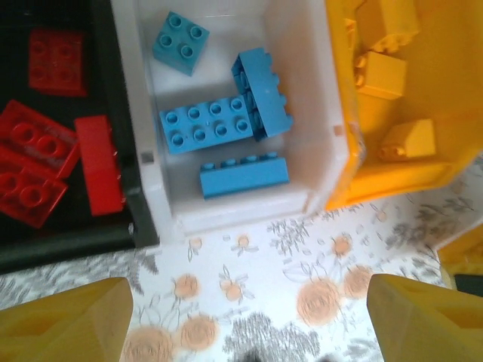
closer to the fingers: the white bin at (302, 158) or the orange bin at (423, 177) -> The white bin.
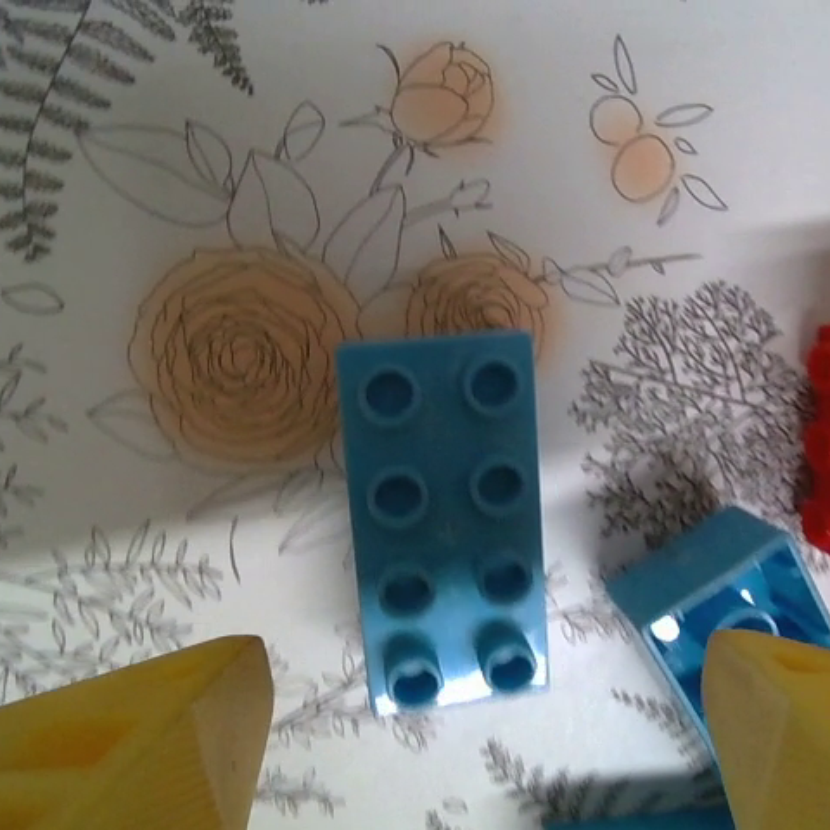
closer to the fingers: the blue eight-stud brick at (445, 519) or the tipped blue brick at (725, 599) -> The blue eight-stud brick.
